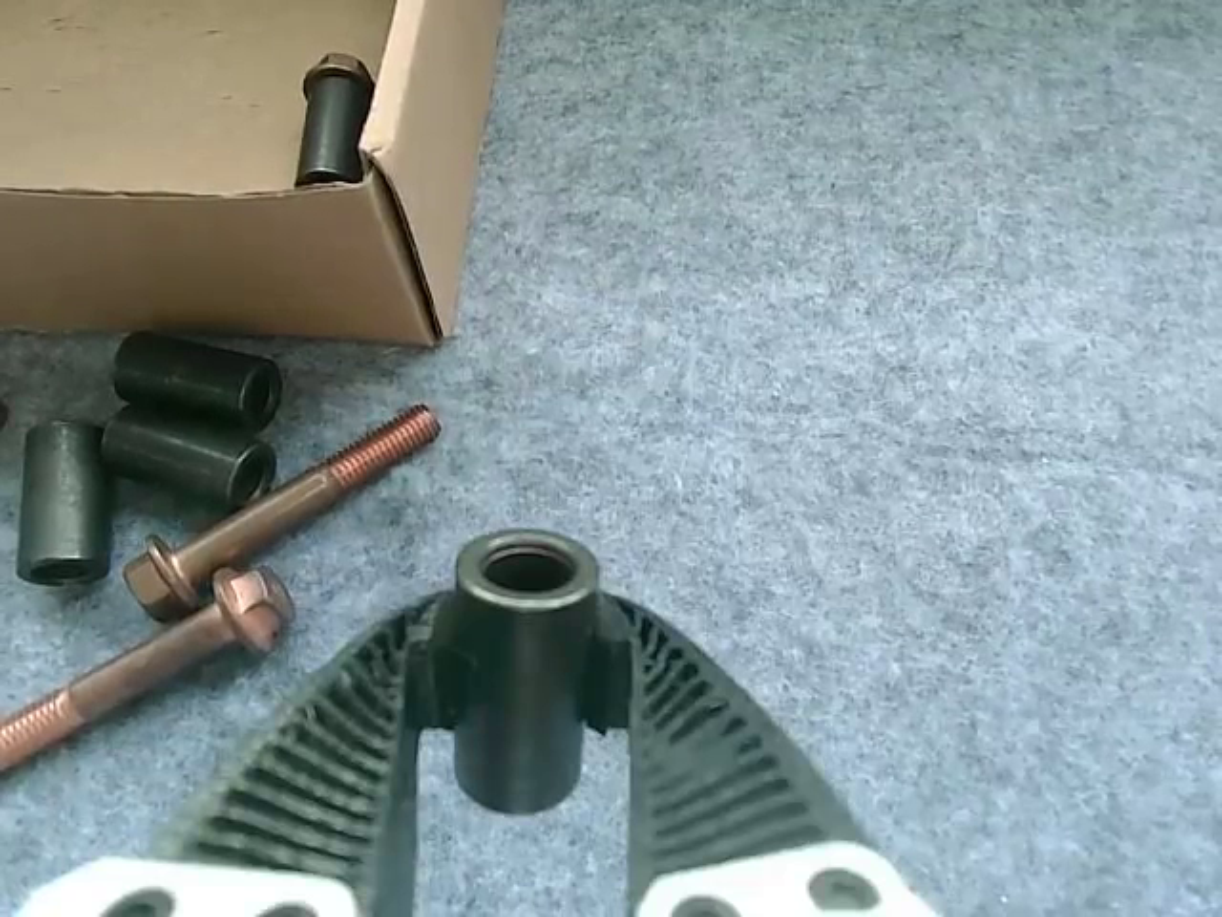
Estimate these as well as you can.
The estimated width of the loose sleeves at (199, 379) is 1.6 centimetres.
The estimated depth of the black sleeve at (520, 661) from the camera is 10.9 centimetres.
